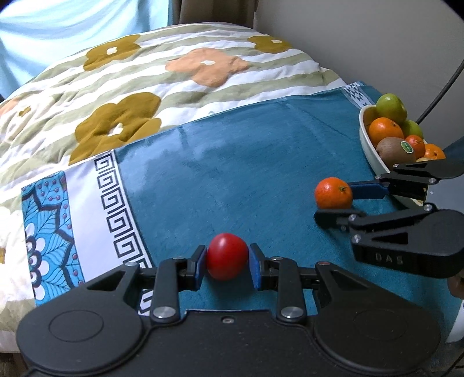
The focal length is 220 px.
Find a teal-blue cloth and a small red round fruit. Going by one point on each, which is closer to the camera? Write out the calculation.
Teal-blue cloth: pixel (242, 172), depth ~ 21.3 cm
Small red round fruit: pixel (228, 251), depth ~ 14.1 cm
Compare the depths: 14.1 < 21.3
Closer to the camera: small red round fruit
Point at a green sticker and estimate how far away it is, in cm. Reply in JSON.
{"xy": [405, 144], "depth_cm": 19.0}
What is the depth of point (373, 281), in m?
0.169
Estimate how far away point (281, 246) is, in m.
0.181
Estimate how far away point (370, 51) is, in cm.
61.6
